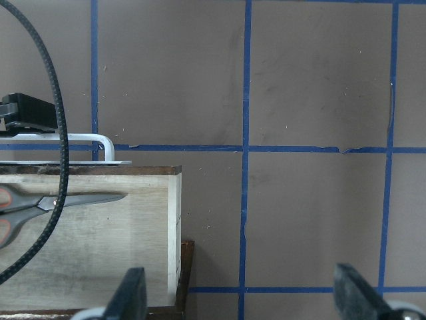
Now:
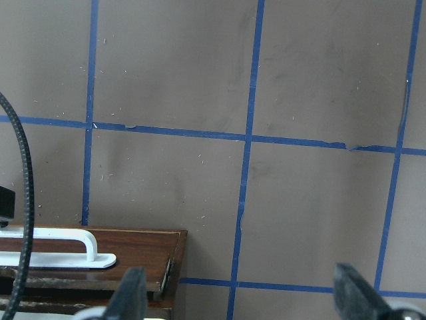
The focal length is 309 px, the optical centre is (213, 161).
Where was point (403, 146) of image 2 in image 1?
[393, 145]
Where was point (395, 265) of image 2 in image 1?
[396, 260]
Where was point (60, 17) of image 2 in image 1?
[62, 49]
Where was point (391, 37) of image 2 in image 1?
[373, 45]
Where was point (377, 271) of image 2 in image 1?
[379, 268]
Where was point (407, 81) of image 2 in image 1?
[391, 84]
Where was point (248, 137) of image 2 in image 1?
[245, 148]
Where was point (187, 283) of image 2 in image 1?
[197, 292]
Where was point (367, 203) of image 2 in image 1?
[364, 203]
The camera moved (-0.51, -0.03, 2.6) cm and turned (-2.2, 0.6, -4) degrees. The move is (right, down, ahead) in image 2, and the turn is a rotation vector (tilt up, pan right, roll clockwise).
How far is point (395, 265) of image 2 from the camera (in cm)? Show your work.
In image 1: (396, 260)
Lens distortion: small
Without the rotation = (396, 260) rotated by (2.2, -0.6, 4) degrees = (383, 259)
Shift in x = 383 - 395 = -12 px
Pixels from centre = 383 - 213 = 170 px
Depth = (focal length × move right - pixels from centre × move ahead) / shift = (309 × (-0.51) - 170 × 2.6) / (-12) = (-157.59 - 442) / (-12) = -599.59 / (-12) = 50.0 cm
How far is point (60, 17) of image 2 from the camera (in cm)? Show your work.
In image 1: (62, 49)
Lens distortion: small
Without the rotation = (62, 49) rotated by (2.2, -0.6, 4) degrees = (64, 24)
Shift in y = 24 - 17 = 7 px, too small to triangulate
Depth ≈ 45.2 cm
